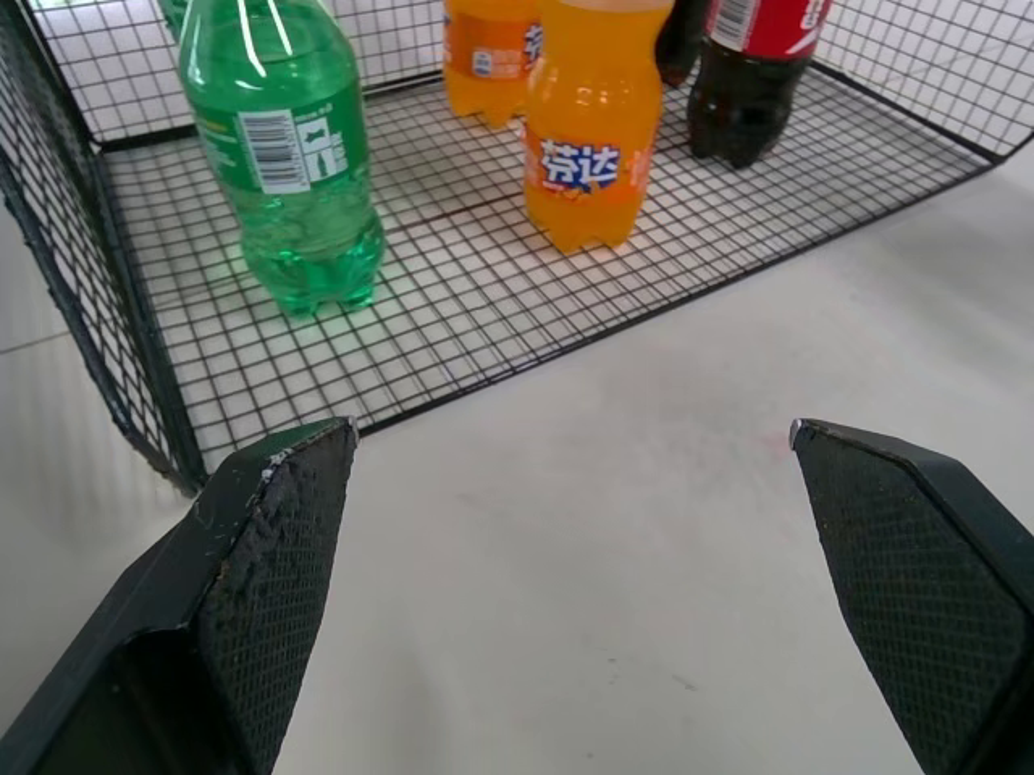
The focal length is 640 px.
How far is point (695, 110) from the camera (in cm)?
35.9
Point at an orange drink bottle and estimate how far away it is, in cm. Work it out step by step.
Location: (593, 96)
Opposite edges: (529, 116), (656, 130)
Size in pixels = √((656 - 529)² + (130 - 116)²) = 128 px
Actual size ≈ 5.6 cm
Depth = focal length × actual size / size in pixels = 640 × 5.6 / 128 = 28.0 cm
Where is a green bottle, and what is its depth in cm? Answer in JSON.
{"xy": [267, 65], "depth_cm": 20.3}
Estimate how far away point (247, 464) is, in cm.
7.5
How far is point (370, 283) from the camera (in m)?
0.28
